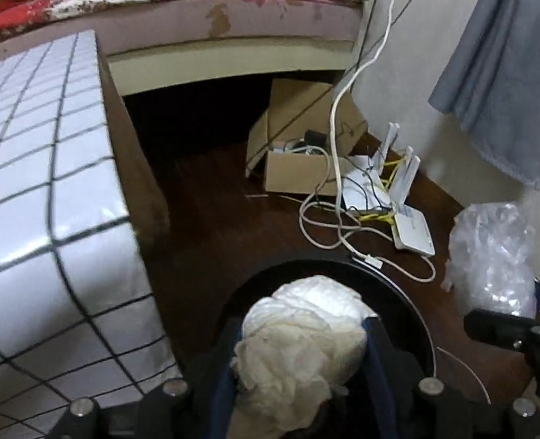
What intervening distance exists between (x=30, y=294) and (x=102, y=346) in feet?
0.171

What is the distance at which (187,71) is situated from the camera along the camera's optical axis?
66.6 cm

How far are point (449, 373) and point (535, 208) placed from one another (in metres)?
0.434

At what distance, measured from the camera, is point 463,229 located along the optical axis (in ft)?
0.558

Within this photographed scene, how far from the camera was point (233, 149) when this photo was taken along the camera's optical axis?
38.18 inches

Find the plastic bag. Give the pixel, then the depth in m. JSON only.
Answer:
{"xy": [490, 262], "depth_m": 0.150}

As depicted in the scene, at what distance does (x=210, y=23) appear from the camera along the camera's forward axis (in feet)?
1.985

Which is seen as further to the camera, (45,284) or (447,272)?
(447,272)

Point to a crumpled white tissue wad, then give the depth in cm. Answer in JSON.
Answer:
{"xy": [306, 347], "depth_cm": 10.0}

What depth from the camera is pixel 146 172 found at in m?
0.141

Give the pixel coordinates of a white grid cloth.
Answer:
[5,209]

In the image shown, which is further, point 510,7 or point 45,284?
point 510,7

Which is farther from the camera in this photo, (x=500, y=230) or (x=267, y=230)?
(x=267, y=230)

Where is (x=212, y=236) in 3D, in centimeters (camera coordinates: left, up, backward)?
(12.7, -3.7, -71.1)

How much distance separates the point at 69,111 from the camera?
17.4 centimetres

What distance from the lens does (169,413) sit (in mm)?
64

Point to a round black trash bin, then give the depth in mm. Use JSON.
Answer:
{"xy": [408, 320], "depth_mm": 326}

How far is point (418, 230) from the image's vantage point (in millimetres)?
733

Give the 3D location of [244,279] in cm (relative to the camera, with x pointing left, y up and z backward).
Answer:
(2.7, -6.3, -33.6)

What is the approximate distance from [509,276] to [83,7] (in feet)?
2.339

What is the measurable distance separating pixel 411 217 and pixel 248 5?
641mm
